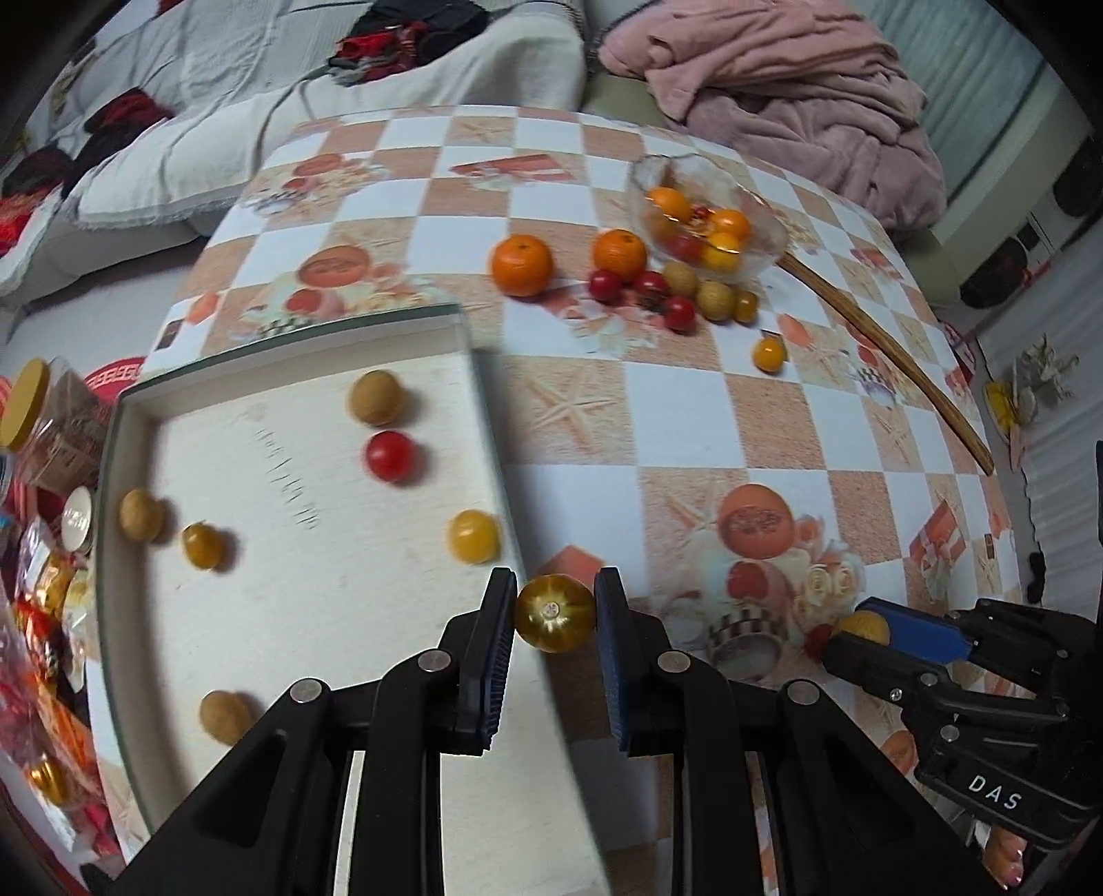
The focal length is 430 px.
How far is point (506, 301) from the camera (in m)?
0.24
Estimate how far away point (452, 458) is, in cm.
19.4
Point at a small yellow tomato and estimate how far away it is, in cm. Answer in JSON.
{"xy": [553, 614], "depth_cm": 11.0}
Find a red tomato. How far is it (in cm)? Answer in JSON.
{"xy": [390, 455], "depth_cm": 16.9}
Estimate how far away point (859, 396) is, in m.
0.26
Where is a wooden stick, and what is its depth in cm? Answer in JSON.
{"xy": [895, 351], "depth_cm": 28.7}
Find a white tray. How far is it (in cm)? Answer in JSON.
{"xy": [276, 621], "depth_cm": 15.0}
